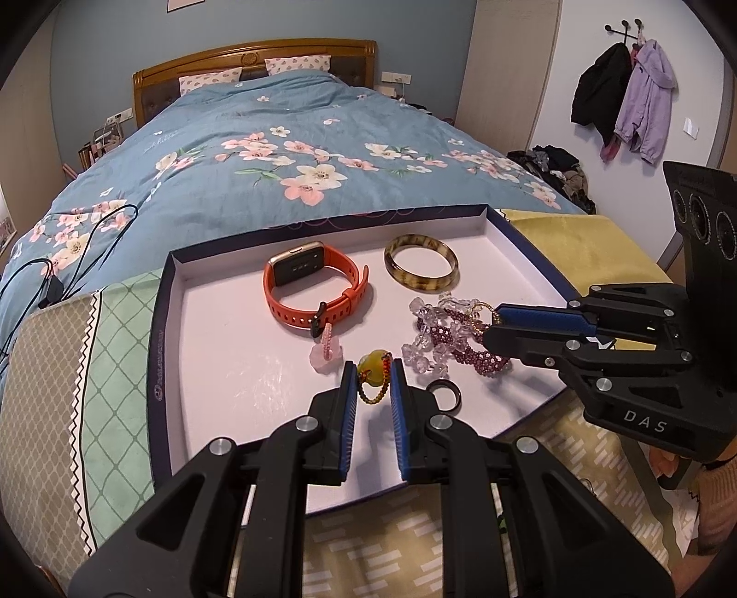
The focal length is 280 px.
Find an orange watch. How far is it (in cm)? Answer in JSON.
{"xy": [298, 262], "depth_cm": 19.6}
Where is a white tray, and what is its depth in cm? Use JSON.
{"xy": [236, 374], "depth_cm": 15.1}
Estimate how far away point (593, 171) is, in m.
1.172
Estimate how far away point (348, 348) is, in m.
0.173
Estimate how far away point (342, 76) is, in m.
1.554
